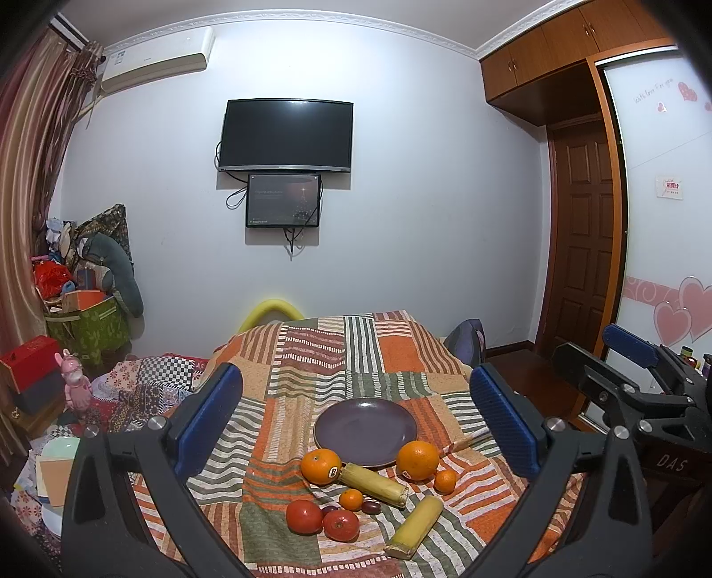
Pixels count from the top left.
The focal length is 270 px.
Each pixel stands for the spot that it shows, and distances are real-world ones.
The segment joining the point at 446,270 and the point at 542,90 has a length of 1.52 meters.
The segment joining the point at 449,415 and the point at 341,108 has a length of 1.56 meters.
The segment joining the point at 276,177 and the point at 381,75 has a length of 1.00 meters.
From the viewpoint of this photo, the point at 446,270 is 1.77 meters away.
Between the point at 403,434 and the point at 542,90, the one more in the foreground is the point at 403,434.
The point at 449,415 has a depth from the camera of 0.51 meters.
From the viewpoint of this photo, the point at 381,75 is 1.40 meters away.
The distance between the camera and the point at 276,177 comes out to 1.32 meters.
